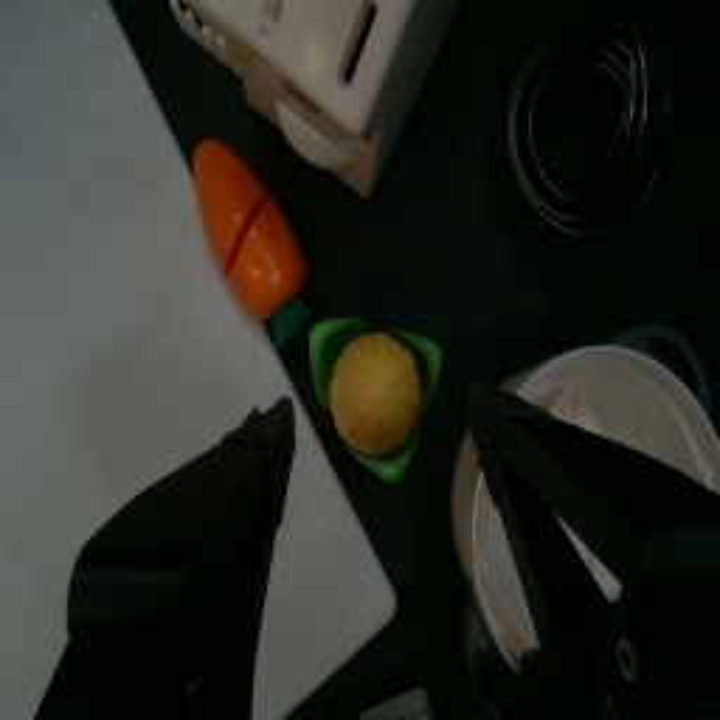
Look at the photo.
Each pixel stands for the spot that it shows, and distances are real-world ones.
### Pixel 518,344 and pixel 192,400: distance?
168 millimeters

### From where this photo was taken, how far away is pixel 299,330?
225 millimeters

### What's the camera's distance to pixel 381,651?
217 millimeters

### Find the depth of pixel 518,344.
233 millimeters

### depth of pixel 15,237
217 millimeters

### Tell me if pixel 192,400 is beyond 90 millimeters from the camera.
yep

